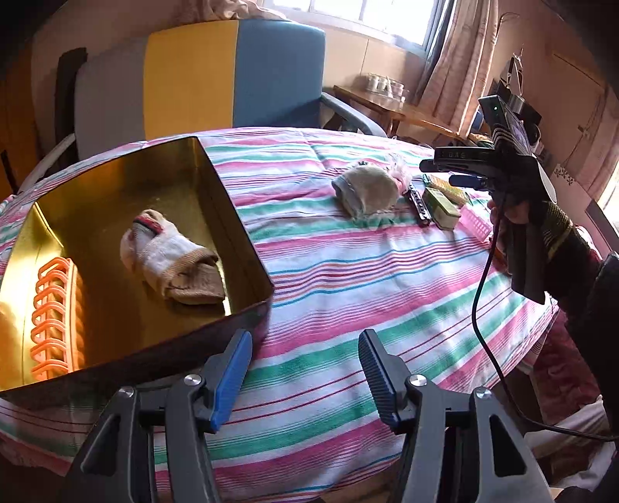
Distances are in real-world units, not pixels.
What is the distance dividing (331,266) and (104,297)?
219 millimetres

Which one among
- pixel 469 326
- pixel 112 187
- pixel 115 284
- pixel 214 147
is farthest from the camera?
pixel 214 147

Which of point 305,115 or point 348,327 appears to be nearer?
point 348,327

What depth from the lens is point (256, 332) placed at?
0.15 metres

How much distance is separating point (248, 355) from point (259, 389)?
49 millimetres

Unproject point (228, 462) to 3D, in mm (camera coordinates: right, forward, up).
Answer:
(-48, 108, -121)

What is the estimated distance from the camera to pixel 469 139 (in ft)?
3.78

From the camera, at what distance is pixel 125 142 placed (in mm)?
667

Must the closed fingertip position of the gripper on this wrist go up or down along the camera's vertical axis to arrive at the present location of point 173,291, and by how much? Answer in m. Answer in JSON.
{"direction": "up", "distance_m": 0.021}

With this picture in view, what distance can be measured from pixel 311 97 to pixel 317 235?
0.89 metres

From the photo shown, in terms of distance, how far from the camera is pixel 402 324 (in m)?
0.19

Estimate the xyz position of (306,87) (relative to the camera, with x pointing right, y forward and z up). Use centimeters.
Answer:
(0.7, 77.0, 75.4)

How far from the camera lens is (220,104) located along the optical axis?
0.72 meters

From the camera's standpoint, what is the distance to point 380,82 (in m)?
1.02

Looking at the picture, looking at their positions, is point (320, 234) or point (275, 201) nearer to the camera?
point (320, 234)

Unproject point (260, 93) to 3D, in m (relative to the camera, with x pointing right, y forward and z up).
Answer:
(-0.174, 0.737, 0.701)

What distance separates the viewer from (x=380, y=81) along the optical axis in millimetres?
1019

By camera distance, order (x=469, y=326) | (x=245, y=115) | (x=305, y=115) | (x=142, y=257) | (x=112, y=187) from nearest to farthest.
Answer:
1. (x=142, y=257)
2. (x=469, y=326)
3. (x=112, y=187)
4. (x=245, y=115)
5. (x=305, y=115)

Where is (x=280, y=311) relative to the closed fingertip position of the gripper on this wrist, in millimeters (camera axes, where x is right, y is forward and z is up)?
(-18, 53, 2)

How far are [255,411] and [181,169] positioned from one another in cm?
30.7

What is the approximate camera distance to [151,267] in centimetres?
13.8

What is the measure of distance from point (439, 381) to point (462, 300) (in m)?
0.10

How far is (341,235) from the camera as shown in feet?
0.83

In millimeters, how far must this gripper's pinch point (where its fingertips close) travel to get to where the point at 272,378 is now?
48

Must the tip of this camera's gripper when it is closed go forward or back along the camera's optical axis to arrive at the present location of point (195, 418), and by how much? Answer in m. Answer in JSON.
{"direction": "back", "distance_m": 0.073}

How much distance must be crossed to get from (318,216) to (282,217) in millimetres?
42
